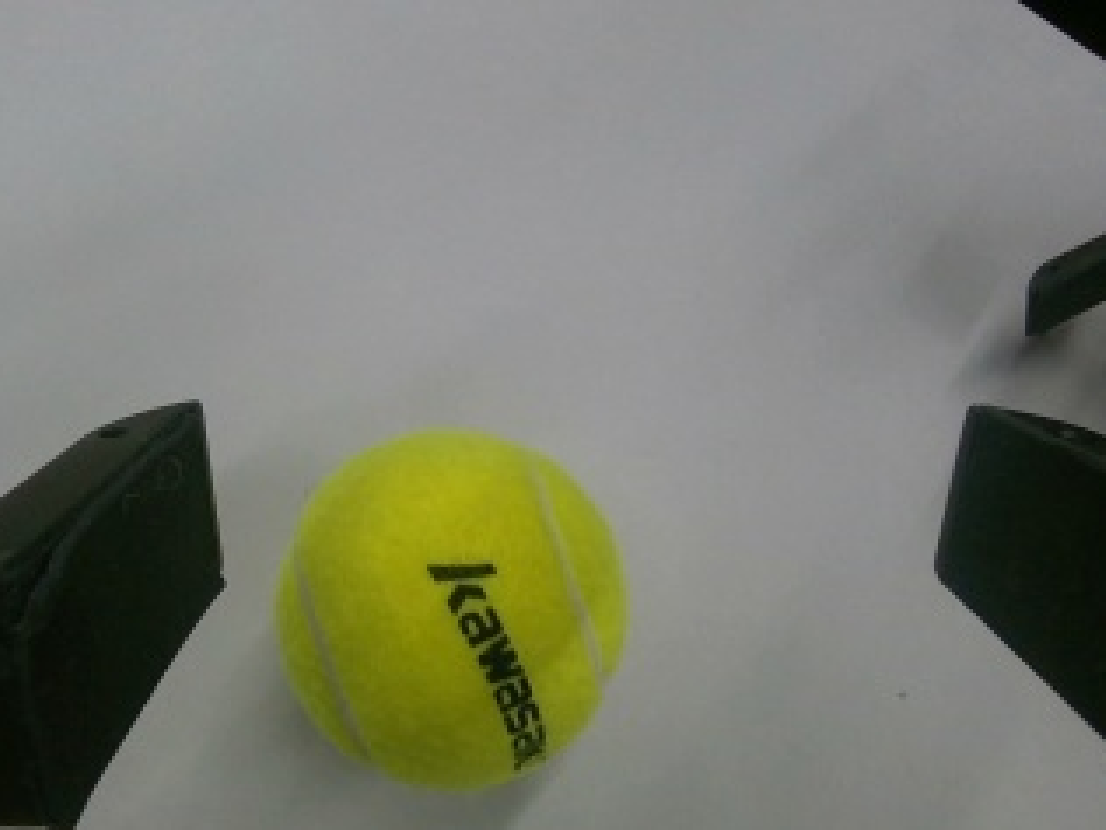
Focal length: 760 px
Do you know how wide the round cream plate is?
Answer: I can't answer that: there isn't a round cream plate in the photo.
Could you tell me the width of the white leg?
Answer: This image doesn't seem to have a white leg in it.
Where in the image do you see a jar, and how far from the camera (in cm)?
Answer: I can't find the jar in this picture.
